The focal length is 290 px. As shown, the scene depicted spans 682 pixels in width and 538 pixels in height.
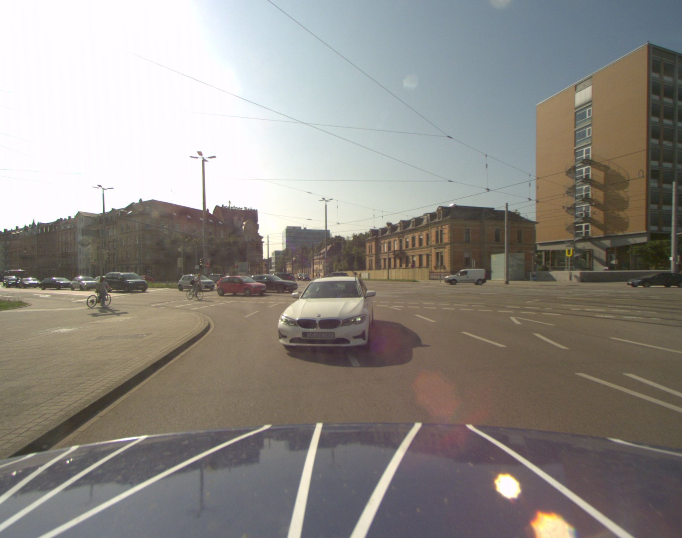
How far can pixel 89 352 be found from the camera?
19.3ft

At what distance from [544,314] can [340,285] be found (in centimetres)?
880

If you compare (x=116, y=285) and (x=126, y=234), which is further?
(x=126, y=234)

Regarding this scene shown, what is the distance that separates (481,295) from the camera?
66.1ft

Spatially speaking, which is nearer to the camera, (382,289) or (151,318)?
(151,318)

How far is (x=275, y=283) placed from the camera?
22.8 m

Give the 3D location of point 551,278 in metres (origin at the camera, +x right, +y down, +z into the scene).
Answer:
(29.63, 1.43, 43.82)

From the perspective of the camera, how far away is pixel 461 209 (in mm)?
57774

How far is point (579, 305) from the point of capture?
47.0 feet

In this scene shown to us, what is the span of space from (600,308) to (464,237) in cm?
4373

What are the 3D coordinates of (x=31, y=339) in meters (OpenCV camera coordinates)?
(-8.59, 1.95, 7.41)

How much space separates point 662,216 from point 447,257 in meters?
35.7

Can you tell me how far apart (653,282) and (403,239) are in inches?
1680

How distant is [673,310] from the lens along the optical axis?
12653 millimetres

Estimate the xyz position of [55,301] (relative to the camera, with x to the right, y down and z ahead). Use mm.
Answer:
(-19732, 2241, 18613)

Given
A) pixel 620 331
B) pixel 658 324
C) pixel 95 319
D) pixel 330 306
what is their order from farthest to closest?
pixel 95 319, pixel 658 324, pixel 620 331, pixel 330 306

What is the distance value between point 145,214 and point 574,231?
3509 inches

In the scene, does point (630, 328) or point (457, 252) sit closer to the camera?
point (630, 328)

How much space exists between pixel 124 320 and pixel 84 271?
3463 inches

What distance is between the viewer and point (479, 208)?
59.5m

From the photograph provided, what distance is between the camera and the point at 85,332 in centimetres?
843

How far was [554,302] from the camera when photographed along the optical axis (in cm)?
1575

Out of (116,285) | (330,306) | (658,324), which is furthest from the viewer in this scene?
(116,285)
